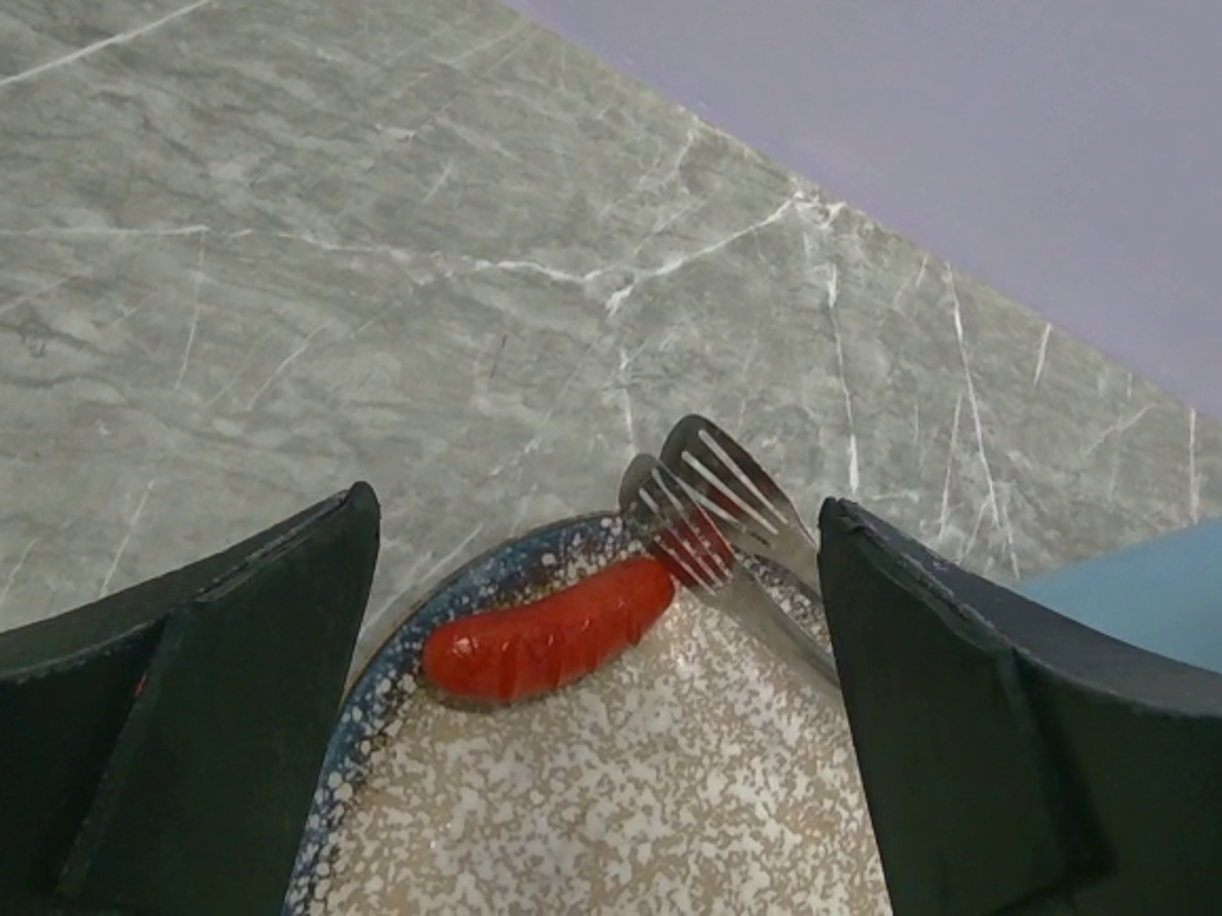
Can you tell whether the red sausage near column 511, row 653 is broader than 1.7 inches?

no

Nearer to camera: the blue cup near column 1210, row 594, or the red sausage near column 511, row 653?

the red sausage

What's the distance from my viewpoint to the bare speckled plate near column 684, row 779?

11.5 inches

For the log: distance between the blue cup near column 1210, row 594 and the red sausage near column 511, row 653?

10.0 inches

